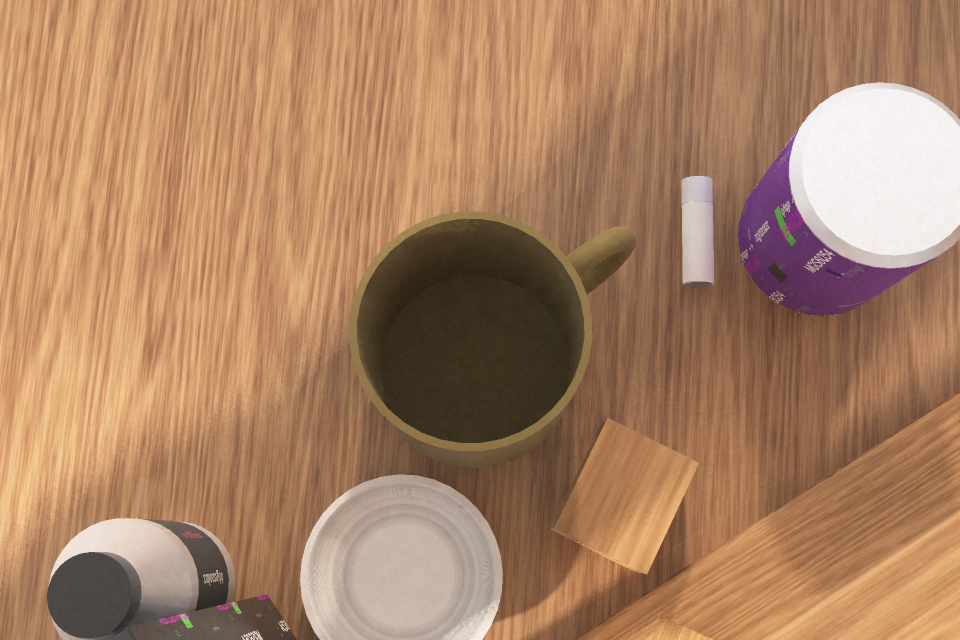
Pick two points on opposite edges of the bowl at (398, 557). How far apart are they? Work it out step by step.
Physical size ≈ 8.5 cm
Opposite edges: (303, 557), (500, 557)
Apparent size = 500 - 303 = 197 px
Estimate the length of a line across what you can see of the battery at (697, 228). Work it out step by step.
Physical size ≈ 5.2 cm
Opposite edges: (697, 176), (698, 287)
Apparent size = √((698 - 697)² + (287 - 176)²) = 111 px
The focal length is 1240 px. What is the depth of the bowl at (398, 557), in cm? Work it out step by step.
Distance = focal length · physical size / apparent size = 1240 · 8.5 / 197 = 53.5 cm
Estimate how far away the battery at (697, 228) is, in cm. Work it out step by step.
Distance = focal length · physical size / apparent size = 1240 · 5.2 / 111 = 58.1 cm
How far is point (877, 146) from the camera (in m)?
0.476
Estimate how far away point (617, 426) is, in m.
0.524
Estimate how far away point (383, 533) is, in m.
0.556
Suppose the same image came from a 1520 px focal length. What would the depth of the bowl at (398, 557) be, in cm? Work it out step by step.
Distance = focal length · physical size / apparent size = 1520 · 8.5 / 197 = 65.6 cm
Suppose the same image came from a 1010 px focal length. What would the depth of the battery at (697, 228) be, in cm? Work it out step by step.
Distance = focal length · physical size / apparent size = 1010 · 5.2 / 111 = 47.3 cm
